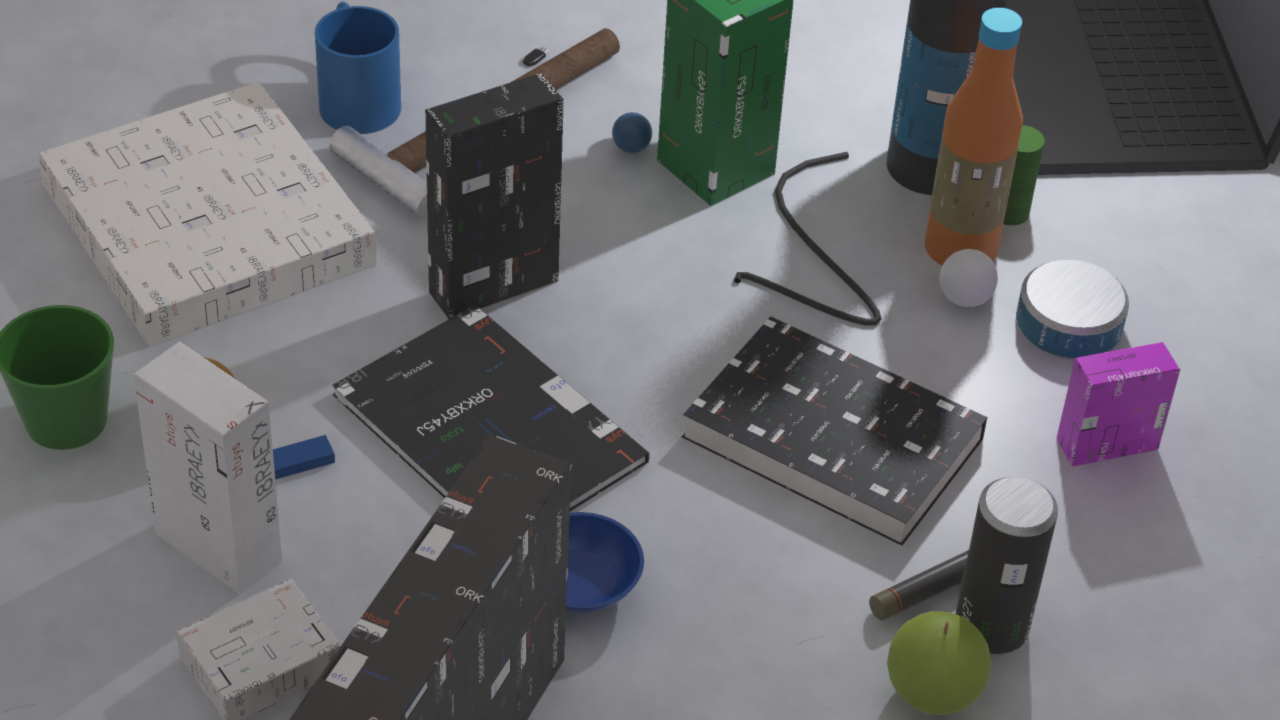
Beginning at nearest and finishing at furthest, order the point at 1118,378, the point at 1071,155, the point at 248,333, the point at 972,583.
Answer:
the point at 972,583
the point at 1118,378
the point at 248,333
the point at 1071,155

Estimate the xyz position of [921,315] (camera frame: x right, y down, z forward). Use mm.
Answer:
(224, -35, 2007)

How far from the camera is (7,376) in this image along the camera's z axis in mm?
1807

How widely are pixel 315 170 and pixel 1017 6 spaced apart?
0.670 meters

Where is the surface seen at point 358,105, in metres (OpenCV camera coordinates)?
(-0.235, -0.213, 2.112)

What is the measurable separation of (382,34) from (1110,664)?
0.821 metres

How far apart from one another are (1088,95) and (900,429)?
464 millimetres

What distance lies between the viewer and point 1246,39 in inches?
86.60

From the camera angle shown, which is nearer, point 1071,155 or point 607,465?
point 607,465

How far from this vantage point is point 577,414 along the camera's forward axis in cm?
189.8

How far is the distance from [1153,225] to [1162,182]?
2.26 inches

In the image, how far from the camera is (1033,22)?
2.266m

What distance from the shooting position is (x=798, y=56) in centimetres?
223.6

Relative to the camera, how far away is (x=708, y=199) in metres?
2.086

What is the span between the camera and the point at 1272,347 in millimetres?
1999

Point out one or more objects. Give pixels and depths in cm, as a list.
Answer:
- ball (968, 278): 198.4 cm

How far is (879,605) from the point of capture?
1.773 m

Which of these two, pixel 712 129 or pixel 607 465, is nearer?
pixel 607 465
